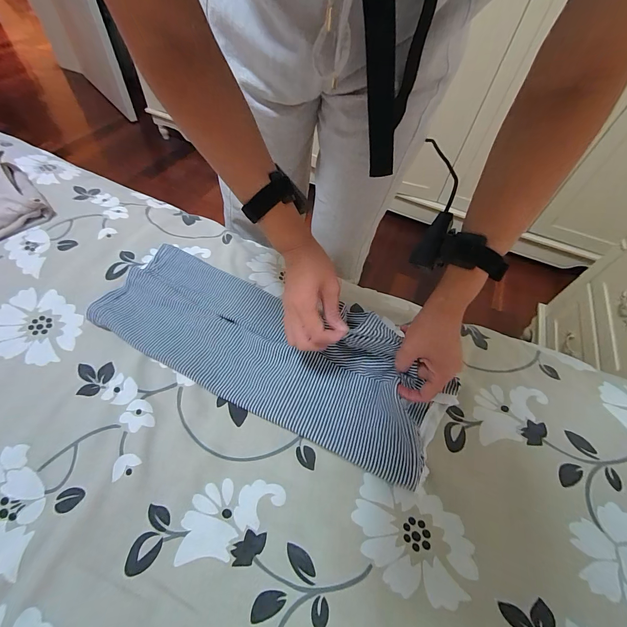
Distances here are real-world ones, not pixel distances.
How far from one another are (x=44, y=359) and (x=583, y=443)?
2.473 ft

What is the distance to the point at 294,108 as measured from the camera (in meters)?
0.492

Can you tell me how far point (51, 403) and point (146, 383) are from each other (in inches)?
4.75

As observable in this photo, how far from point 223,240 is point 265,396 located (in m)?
0.328

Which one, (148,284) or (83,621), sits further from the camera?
(148,284)

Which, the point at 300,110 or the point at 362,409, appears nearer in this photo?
the point at 362,409

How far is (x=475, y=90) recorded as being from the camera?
1.010 meters

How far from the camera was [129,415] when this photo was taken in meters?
0.408

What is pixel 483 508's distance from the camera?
373mm

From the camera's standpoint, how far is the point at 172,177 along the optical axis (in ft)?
5.363

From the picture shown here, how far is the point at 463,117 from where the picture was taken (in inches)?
42.10

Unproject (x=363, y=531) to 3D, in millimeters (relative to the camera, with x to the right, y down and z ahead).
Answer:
(58, 251, 359)

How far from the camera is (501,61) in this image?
93.8 cm

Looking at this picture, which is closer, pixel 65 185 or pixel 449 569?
pixel 449 569

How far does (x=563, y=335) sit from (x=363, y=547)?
2.766 ft

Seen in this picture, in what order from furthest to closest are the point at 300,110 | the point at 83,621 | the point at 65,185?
1. the point at 65,185
2. the point at 300,110
3. the point at 83,621

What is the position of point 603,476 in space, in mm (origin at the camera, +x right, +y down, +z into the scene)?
(368, 207, 396)

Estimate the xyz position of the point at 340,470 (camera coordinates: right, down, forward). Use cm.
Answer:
(3.4, 19.7, 39.1)

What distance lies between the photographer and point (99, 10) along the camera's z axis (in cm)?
144.4

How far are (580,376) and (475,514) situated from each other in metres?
0.286

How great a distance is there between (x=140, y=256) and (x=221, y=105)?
1.139ft

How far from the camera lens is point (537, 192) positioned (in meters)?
0.305

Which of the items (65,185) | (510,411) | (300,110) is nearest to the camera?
(510,411)
